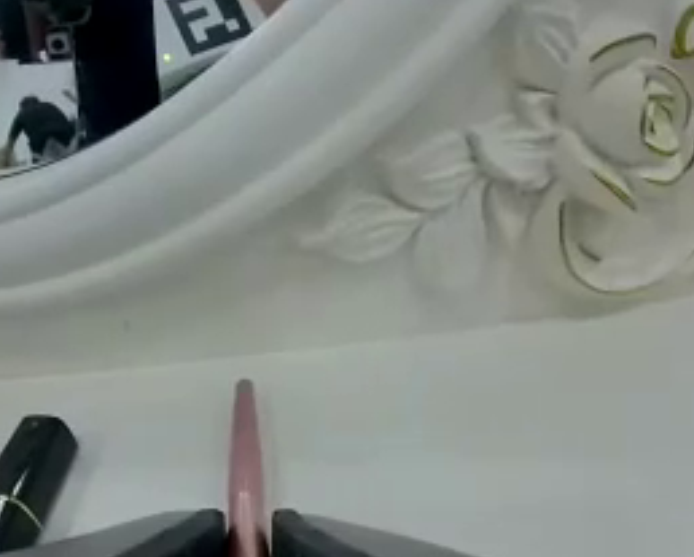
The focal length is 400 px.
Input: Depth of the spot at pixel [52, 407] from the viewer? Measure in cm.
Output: 14.4
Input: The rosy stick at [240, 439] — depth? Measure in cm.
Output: 12.5
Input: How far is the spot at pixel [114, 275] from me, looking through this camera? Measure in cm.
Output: 12.9
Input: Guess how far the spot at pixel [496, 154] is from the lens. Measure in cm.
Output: 15.5
